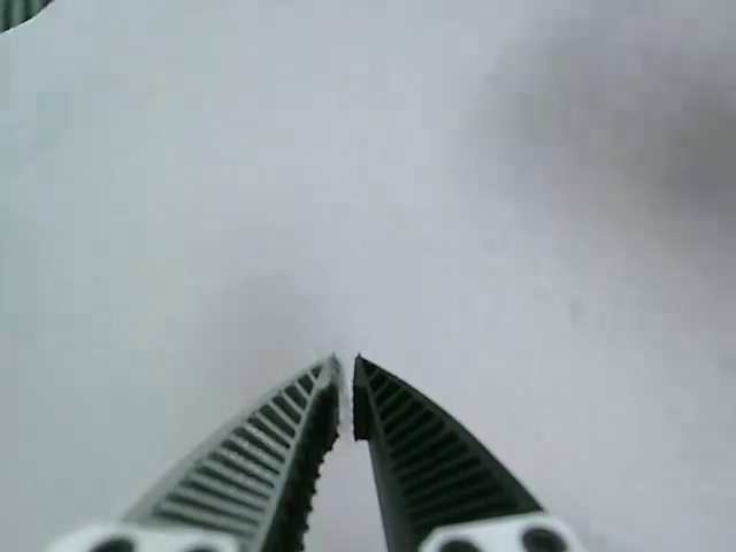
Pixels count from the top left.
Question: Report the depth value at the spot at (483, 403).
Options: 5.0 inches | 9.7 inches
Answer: 9.7 inches

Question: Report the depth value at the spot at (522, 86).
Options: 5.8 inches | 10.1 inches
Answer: 10.1 inches

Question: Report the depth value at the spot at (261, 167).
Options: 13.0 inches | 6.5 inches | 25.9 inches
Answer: 13.0 inches

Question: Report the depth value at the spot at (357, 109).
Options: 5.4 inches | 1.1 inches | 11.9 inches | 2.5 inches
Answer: 11.9 inches

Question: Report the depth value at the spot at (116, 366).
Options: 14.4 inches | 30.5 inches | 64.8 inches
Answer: 14.4 inches

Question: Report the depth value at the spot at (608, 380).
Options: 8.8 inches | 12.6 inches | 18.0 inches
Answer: 8.8 inches

